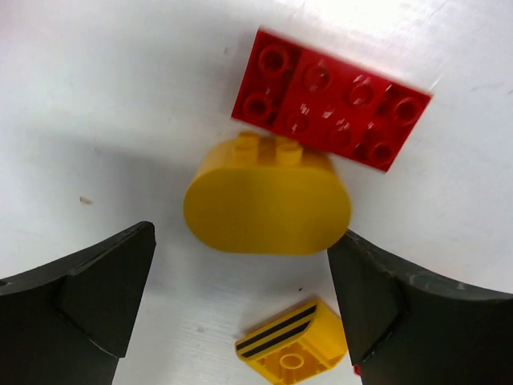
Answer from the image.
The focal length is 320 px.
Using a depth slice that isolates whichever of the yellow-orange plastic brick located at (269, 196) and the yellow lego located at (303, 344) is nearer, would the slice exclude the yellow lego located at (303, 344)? yes
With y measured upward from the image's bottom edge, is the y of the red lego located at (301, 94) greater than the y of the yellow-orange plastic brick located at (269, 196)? yes
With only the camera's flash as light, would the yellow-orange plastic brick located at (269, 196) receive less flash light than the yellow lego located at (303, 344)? no
